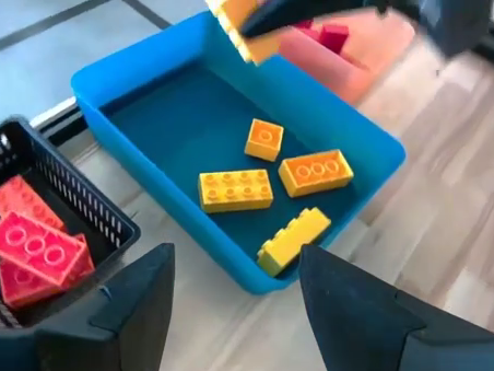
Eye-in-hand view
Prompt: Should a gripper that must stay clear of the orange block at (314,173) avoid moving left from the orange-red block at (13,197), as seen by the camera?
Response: no

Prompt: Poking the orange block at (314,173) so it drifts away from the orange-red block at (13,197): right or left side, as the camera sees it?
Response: left

